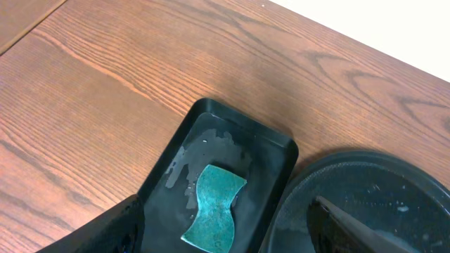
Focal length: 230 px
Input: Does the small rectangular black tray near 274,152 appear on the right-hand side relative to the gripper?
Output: yep
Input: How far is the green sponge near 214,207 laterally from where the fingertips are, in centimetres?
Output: 1.7 cm to the left
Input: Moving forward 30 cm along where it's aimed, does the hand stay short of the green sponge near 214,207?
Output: nope
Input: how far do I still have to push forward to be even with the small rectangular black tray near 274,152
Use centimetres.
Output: 26.5 cm
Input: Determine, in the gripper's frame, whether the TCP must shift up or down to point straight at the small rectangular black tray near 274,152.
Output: down
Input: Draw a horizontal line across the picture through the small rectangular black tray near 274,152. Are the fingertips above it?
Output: nope
